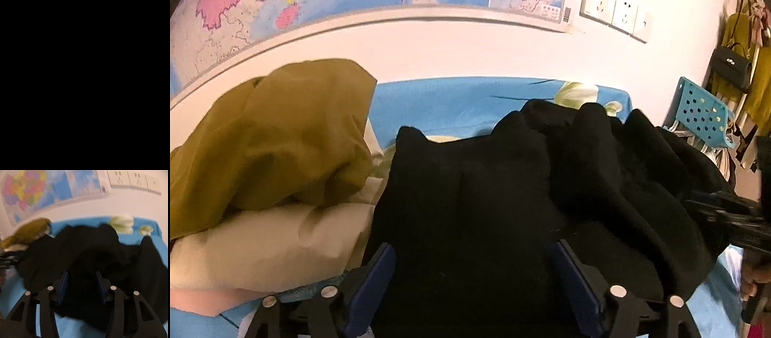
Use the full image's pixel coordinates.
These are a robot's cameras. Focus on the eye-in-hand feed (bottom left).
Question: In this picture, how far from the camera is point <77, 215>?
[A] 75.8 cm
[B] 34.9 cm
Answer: [B] 34.9 cm

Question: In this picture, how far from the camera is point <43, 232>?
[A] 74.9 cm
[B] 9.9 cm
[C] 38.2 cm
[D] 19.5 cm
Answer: [C] 38.2 cm

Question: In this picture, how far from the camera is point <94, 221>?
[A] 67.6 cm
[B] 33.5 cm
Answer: [B] 33.5 cm

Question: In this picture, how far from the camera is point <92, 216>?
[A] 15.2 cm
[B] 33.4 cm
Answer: [B] 33.4 cm

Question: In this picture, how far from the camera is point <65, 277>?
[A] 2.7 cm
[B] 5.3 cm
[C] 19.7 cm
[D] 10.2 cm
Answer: [D] 10.2 cm

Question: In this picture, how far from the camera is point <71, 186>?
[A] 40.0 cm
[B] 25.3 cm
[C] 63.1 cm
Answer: [B] 25.3 cm

